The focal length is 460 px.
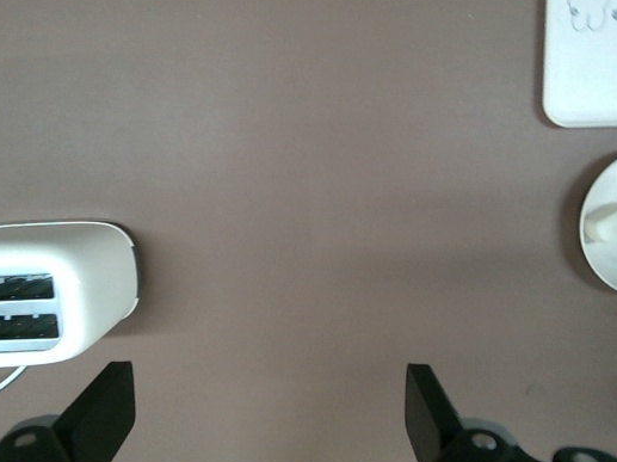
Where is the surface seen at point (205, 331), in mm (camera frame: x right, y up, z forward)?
(-141, -137, 634)

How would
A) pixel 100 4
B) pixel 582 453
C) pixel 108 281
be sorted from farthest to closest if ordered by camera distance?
pixel 100 4 → pixel 108 281 → pixel 582 453

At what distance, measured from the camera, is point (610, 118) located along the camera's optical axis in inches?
23.69

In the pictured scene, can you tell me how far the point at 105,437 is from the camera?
13.1 centimetres

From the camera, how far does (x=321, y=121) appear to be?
596 mm

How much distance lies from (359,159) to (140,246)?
31.4cm

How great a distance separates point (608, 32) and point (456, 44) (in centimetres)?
19.3

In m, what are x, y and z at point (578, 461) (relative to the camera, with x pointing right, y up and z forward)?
(0.056, -0.048, 0.098)

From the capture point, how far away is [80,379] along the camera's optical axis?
0.64 m

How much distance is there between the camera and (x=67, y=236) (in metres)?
0.53

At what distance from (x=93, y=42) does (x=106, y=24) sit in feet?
0.09

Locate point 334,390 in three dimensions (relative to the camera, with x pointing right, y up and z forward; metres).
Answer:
(0.036, -0.223, 0.652)

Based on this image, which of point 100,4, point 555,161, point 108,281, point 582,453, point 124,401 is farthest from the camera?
point 555,161

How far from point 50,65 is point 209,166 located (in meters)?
0.24

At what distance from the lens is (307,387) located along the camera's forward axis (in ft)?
2.13

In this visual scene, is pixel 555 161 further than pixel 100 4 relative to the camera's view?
Yes

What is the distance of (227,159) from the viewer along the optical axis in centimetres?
60.0

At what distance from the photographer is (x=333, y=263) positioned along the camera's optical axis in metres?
0.62

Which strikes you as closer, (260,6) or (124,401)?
(124,401)

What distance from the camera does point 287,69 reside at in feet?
1.92

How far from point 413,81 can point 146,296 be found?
45.4 centimetres

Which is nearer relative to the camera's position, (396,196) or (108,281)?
(108,281)

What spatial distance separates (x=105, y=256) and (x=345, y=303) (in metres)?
0.31
